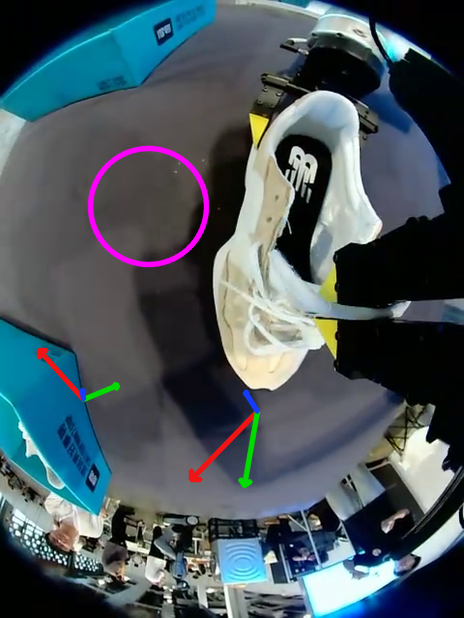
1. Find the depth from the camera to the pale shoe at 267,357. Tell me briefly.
171 millimetres or so.
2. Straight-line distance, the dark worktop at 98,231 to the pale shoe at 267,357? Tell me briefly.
The distance is about 231 millimetres.
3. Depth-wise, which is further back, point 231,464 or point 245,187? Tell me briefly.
Point 231,464 sits farther back.
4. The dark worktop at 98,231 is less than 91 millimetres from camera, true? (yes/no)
no
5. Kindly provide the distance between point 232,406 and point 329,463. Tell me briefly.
327 millimetres
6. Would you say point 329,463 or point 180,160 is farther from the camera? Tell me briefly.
Looks like point 329,463.
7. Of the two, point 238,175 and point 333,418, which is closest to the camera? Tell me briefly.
Point 238,175 is nearer the lens.
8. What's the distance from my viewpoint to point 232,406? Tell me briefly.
It's about 261 millimetres away.
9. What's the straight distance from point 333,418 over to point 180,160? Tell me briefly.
It comes to 442 millimetres.
